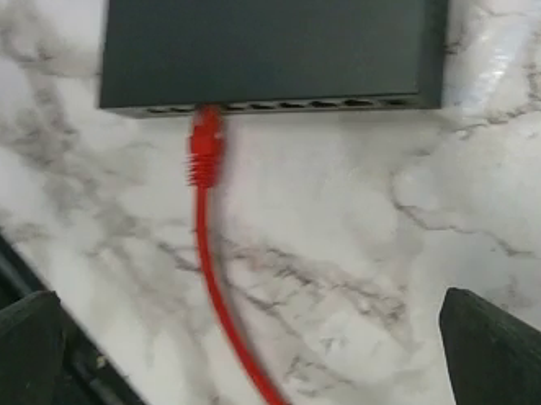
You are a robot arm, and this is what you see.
**How far does the camera sit from the red plug at <205, 141>?**
Approx. 27.4 centimetres.

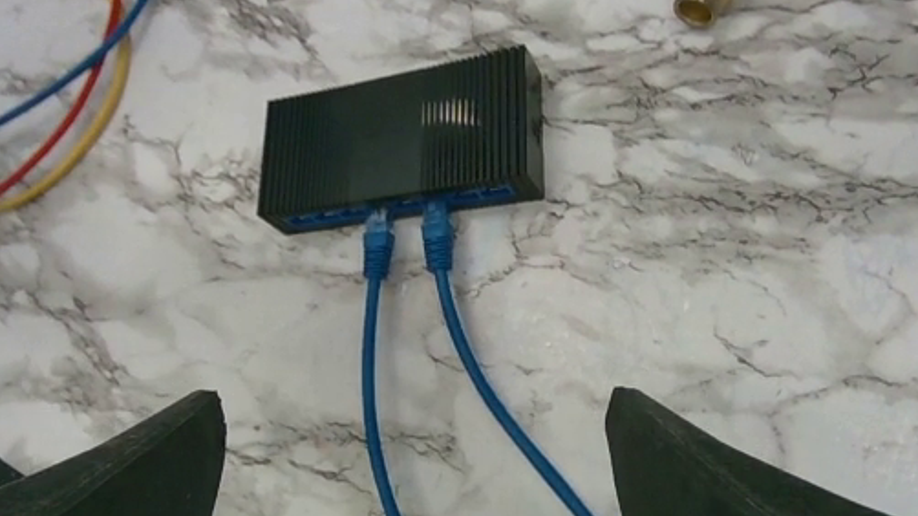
**How far does the camera sit from the small black network switch at <448, 132>?**
Approx. 32.7 centimetres.

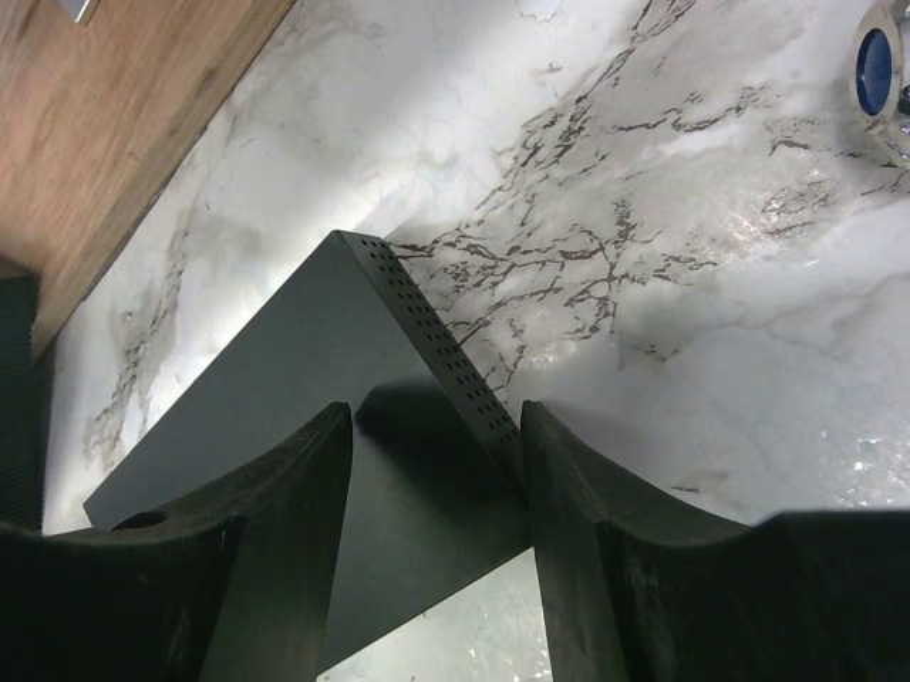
**How far does the camera sit from the wooden board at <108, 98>?**
Approx. 21.0 centimetres.

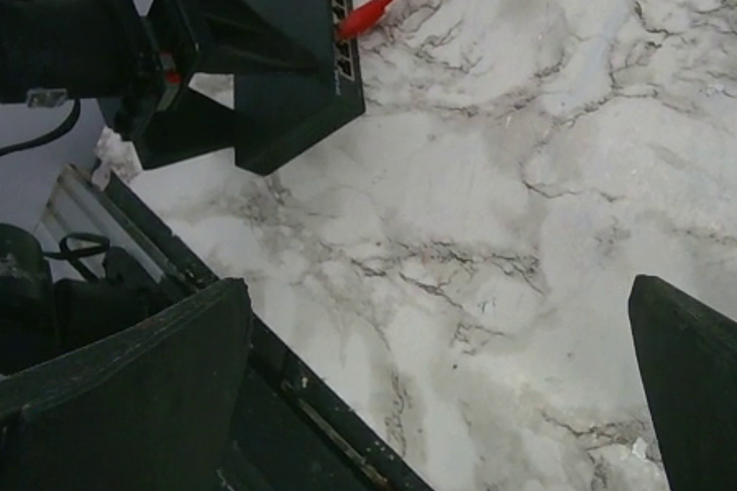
**How far does the camera sit from the red plug at <365, 15>?**
Approx. 39.6 centimetres.

